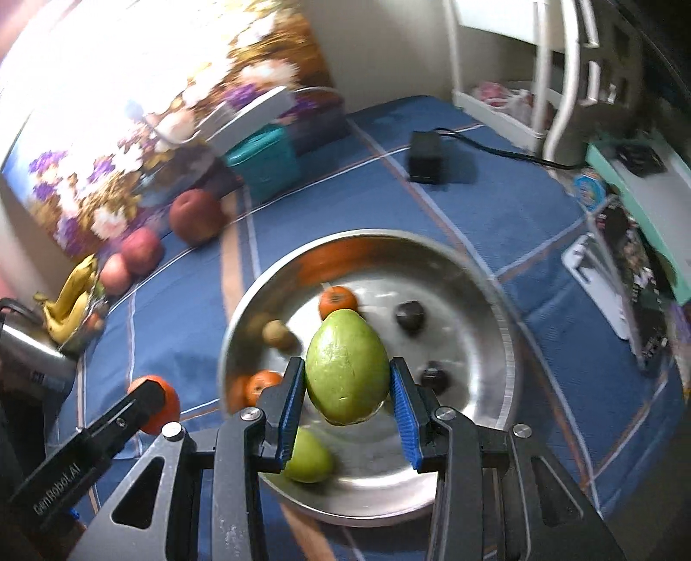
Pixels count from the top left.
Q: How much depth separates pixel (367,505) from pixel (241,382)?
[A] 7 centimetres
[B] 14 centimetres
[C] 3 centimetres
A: A
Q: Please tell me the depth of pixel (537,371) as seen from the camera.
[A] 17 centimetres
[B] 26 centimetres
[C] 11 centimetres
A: A
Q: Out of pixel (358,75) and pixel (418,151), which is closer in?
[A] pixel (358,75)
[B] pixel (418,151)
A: B
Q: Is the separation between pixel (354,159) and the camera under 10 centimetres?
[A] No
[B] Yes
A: A
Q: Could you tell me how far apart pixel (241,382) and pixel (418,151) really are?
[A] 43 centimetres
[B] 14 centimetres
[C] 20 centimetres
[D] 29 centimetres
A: D
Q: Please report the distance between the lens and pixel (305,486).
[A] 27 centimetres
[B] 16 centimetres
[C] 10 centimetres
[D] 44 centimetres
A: B
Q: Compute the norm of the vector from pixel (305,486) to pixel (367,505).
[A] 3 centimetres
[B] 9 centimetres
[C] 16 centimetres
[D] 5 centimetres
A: D
